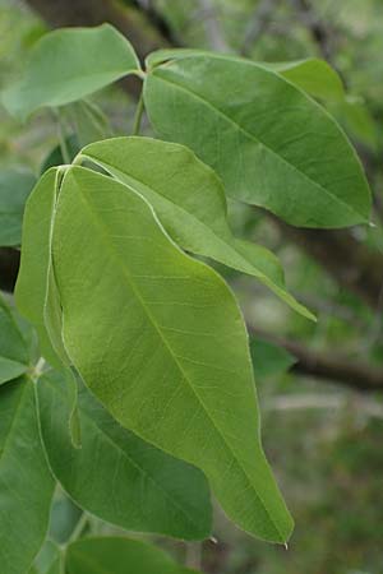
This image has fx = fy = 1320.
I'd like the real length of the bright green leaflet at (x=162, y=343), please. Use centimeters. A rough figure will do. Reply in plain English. End to end, the bright green leaflet at (x=162, y=343) spans about 7 centimeters.
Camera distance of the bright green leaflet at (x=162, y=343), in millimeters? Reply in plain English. In camera coordinates, the bright green leaflet at (x=162, y=343) has a depth of 229 millimeters.
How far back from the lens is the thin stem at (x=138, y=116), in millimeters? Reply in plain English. Looking through the camera, the thin stem at (x=138, y=116) is about 297 millimeters away.
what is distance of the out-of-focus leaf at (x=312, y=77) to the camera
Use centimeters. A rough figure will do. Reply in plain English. From the lens, the out-of-focus leaf at (x=312, y=77) is about 30 centimeters away.
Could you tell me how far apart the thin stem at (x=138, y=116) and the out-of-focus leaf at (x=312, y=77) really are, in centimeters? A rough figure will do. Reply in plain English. The out-of-focus leaf at (x=312, y=77) lies at a distance from the thin stem at (x=138, y=116) of about 4 centimeters.
